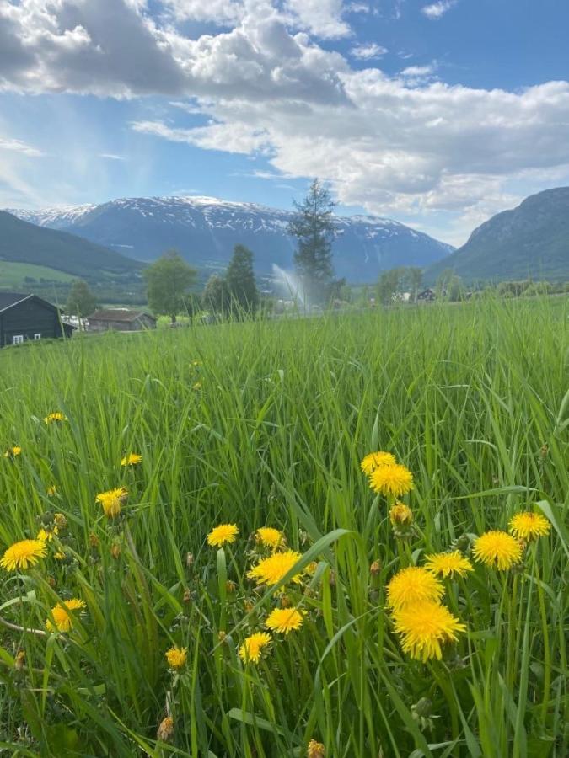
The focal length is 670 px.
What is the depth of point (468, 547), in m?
0.447
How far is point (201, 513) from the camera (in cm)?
56.9
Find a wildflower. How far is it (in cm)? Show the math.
Position in the image: (426, 628)
Endpoints: (394, 627), (464, 631)
Apparent size = √((464 - 394)² + (631 - 627)²) = 70 px
Actual size ≈ 4.3 cm
Distance from the camera = focal length · actual size / apparent size = 670 · 4.3 / 70 = 41.2 cm
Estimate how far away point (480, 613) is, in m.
0.469
